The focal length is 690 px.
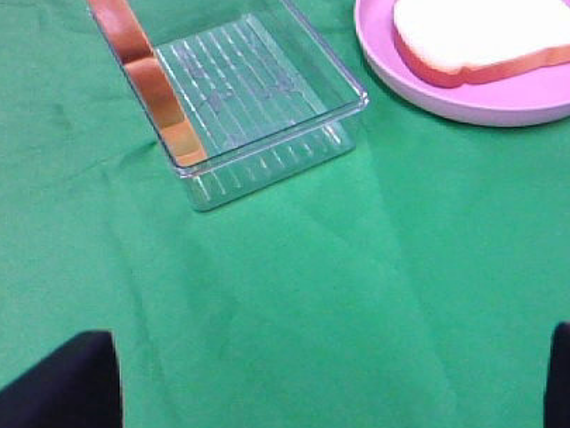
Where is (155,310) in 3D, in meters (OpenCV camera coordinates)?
(-0.075, 0.056, 0.412)

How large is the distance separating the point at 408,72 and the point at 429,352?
22.5 cm

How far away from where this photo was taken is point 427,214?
0.440 metres

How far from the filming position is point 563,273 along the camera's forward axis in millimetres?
408

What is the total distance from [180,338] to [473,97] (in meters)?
0.265

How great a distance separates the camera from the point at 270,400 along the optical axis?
375mm

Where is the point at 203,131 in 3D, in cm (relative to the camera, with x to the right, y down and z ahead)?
(-5.8, -5.8, 49.6)

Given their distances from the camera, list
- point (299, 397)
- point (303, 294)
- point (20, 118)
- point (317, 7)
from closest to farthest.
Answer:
point (299, 397) < point (303, 294) < point (20, 118) < point (317, 7)

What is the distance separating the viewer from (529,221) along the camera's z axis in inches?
17.01

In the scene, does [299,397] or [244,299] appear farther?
[244,299]

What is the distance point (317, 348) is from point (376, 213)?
101 millimetres

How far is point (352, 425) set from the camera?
363 mm

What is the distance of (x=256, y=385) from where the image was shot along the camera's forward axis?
0.381m

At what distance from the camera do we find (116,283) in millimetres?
426

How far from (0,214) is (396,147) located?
0.264 meters

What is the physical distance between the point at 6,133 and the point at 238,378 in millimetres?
259

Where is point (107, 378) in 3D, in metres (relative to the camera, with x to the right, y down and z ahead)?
(-0.029, 0.027, 0.117)

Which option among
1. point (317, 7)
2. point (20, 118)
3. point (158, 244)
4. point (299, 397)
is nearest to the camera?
point (299, 397)

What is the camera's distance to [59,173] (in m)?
0.482

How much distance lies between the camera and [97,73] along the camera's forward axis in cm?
54.2

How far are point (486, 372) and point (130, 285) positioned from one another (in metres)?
0.212

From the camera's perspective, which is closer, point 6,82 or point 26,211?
point 26,211
